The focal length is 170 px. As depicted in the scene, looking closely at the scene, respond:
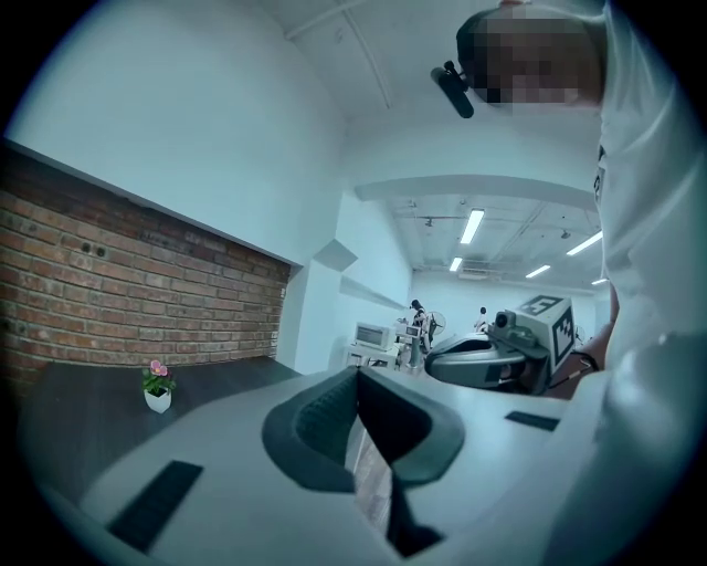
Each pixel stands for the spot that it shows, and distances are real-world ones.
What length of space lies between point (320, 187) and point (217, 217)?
0.834 meters

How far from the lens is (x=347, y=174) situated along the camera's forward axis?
1.286 metres

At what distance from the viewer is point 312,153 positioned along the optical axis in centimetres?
104.6

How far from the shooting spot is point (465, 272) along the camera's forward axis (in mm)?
4395

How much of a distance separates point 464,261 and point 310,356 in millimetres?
4904

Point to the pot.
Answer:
[159, 389]

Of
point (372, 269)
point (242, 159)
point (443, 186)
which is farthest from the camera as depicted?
point (372, 269)

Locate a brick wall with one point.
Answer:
[133,299]

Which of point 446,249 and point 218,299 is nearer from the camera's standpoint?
point 218,299

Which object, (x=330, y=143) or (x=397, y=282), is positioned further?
(x=397, y=282)

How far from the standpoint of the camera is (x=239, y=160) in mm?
614

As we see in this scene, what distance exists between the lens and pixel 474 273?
169.46 inches

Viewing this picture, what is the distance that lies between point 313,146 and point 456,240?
12.004ft

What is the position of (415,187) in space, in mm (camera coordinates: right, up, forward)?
(465, 727, 1121)

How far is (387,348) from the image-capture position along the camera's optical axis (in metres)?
1.771

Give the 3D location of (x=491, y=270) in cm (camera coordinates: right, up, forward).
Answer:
(396.8, 37.4, 405.2)

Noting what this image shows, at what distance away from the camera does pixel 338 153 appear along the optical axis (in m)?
1.333

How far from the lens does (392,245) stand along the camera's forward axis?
10.218 ft

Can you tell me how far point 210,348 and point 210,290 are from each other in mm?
312
